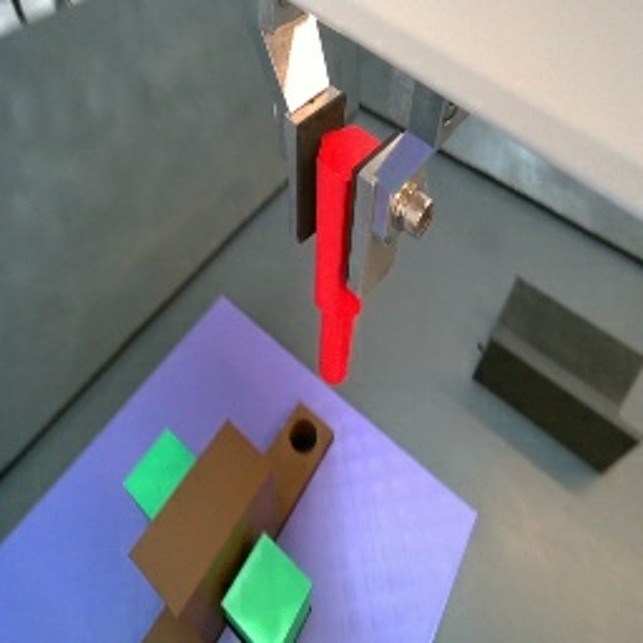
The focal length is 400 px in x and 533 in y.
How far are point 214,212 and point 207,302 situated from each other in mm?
78

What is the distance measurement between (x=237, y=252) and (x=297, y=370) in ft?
0.571

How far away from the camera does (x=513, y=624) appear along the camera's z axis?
0.905 ft

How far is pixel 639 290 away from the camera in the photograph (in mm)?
434

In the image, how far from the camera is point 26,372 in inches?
12.43

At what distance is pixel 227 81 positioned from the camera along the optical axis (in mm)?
436

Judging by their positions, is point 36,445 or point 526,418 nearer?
point 36,445

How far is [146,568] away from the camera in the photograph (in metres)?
0.162

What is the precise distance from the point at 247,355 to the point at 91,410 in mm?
150

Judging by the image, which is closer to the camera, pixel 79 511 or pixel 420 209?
pixel 420 209

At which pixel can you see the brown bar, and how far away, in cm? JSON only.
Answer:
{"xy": [222, 521], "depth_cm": 17.2}

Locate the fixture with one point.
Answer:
[558,372]

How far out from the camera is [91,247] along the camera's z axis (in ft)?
1.140

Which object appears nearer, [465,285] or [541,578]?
[541,578]

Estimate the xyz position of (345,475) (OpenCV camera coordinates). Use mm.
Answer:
(21, 77, 266)

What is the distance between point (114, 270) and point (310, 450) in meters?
0.221

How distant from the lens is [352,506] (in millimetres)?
257

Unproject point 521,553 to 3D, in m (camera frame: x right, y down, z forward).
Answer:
(0.159, 0.132, 0.298)

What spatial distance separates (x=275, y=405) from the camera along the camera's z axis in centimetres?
28.9

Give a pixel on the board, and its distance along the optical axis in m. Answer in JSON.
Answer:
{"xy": [383, 533], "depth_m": 0.249}
